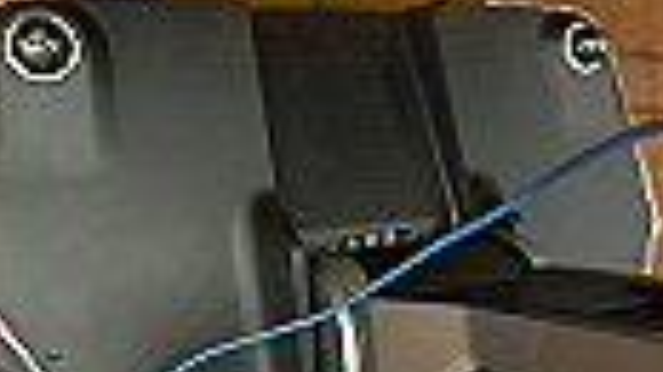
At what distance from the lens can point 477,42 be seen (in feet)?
1.789

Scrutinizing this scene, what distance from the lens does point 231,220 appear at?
0.406 metres

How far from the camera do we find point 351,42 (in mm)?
538

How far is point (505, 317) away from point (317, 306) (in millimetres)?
153

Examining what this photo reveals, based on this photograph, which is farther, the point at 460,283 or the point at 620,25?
the point at 620,25

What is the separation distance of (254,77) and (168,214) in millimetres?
139

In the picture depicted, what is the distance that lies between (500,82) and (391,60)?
11.1cm

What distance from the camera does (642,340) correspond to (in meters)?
0.181

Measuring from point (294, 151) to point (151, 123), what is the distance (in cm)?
13.0

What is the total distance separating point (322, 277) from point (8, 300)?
8.72 inches

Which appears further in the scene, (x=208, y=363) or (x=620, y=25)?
(x=620, y=25)

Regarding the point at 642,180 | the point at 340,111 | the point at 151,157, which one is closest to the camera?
the point at 151,157

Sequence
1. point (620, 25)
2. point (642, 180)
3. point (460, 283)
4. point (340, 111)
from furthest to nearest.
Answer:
point (620, 25)
point (642, 180)
point (340, 111)
point (460, 283)

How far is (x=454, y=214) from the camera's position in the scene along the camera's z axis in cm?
51.0

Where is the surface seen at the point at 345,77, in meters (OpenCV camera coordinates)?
(0.013, -0.108, 0.521)

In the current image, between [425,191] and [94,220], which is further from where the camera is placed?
[425,191]

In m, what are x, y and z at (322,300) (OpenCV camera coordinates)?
(-0.006, 0.079, 0.358)

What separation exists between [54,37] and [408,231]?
1.123 feet

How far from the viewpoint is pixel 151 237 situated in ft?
1.260

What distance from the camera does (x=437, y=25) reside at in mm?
531

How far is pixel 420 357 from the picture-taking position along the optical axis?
292 mm

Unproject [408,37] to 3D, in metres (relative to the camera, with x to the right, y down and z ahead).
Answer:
(0.079, -0.154, 0.553)

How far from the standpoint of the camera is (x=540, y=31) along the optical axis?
1.903 ft
